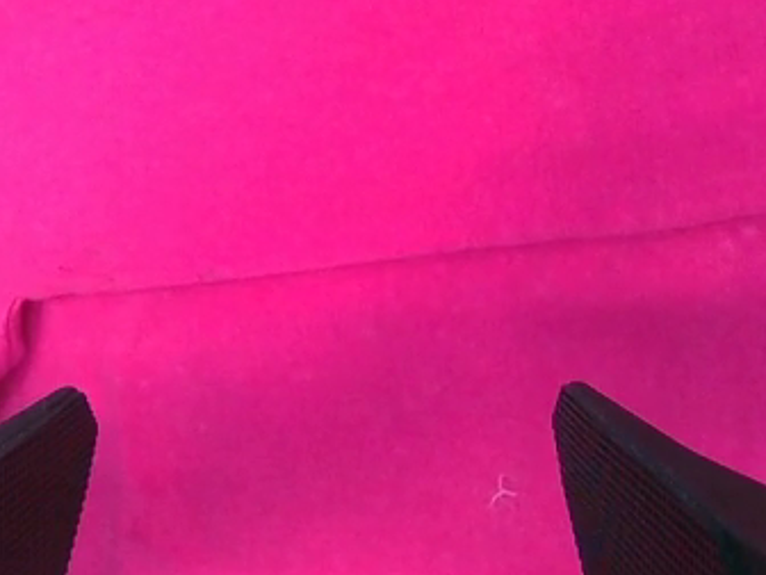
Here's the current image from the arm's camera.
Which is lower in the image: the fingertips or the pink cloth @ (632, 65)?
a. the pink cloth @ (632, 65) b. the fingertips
b. the fingertips
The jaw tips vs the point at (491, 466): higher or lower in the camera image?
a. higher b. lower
a. higher
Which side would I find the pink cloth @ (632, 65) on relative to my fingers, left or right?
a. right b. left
a. right
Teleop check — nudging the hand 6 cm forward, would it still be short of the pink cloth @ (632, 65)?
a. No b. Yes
b. Yes
